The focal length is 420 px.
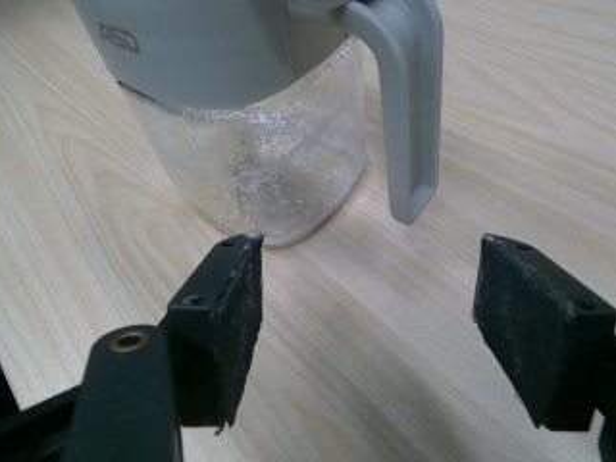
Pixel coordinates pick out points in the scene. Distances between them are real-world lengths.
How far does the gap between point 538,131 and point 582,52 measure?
76 mm

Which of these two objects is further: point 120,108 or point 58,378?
point 120,108

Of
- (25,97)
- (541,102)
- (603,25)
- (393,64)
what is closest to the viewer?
(393,64)

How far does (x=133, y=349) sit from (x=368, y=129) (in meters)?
0.165

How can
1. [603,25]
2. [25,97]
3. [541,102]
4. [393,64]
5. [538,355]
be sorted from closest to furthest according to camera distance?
[538,355] < [393,64] < [541,102] < [603,25] < [25,97]

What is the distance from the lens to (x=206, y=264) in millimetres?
83

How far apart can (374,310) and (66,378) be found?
10.8 cm

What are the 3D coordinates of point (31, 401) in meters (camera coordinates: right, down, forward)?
(-0.090, 0.056, 0.140)

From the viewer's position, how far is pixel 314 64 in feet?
0.392

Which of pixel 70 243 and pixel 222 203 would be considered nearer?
pixel 222 203

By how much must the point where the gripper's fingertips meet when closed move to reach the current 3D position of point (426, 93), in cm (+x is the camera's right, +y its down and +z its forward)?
(1.8, -4.4, 0.0)

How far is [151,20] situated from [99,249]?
0.366 ft

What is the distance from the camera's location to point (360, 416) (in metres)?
0.125

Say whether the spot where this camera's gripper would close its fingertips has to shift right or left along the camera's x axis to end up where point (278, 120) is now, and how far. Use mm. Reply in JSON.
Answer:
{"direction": "left", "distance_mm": 23}

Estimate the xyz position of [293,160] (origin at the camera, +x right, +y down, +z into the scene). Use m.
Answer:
(-0.005, -0.023, 0.140)

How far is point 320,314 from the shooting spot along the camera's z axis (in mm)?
148

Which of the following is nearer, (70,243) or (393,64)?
(393,64)

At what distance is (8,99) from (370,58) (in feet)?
0.730

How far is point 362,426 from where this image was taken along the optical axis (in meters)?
0.123

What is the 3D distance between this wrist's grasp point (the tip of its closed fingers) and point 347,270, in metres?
0.047

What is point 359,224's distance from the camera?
0.170m

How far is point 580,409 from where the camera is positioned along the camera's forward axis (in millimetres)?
69

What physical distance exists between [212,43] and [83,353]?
0.116 metres

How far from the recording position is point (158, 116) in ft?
0.426

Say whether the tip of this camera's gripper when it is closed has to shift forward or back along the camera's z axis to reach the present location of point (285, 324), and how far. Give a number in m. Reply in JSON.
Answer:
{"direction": "forward", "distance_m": 0.036}

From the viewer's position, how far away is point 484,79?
0.713 feet

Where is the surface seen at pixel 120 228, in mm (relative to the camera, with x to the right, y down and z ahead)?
(-81, -1, 186)
